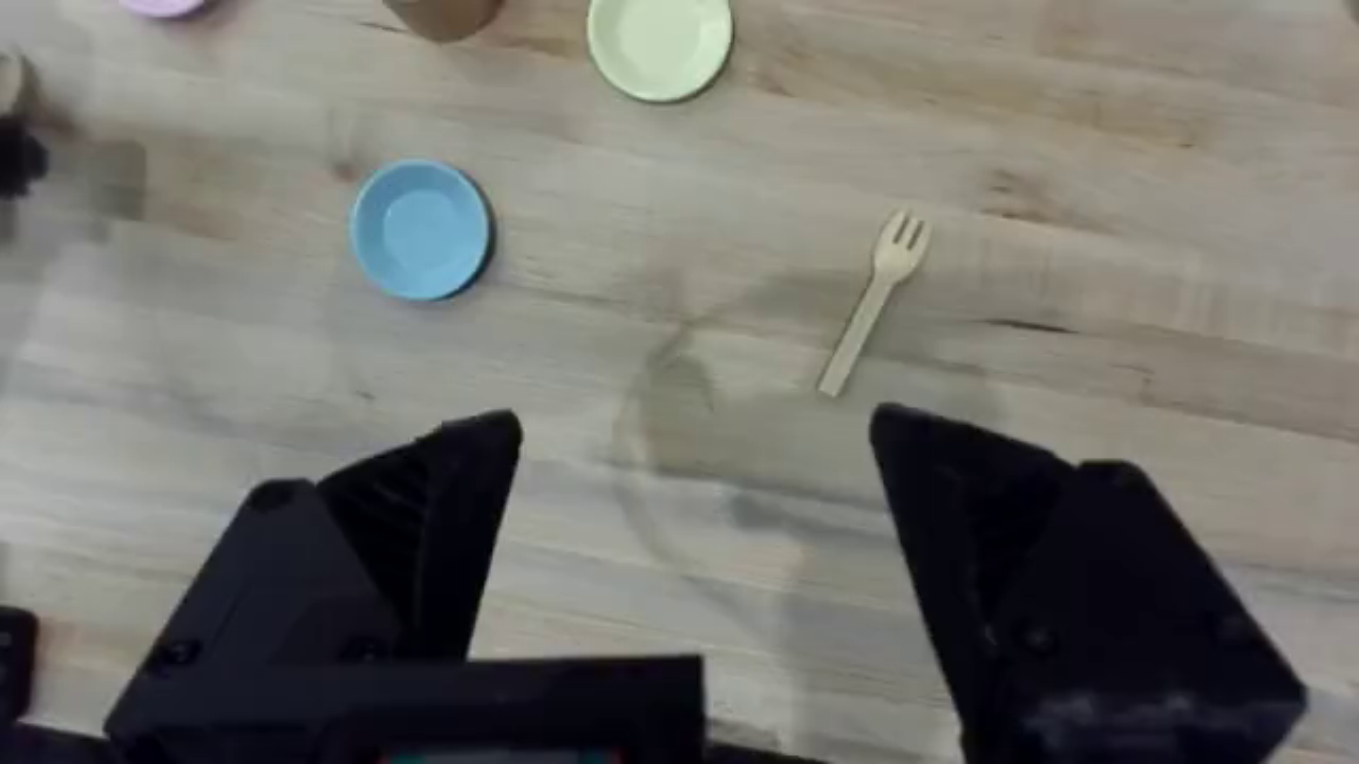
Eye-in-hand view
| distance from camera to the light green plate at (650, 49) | 17.1 inches |
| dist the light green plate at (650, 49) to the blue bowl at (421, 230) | 6.5 inches |
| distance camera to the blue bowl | 17.5 inches |
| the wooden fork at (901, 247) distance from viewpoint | 17.2 inches |
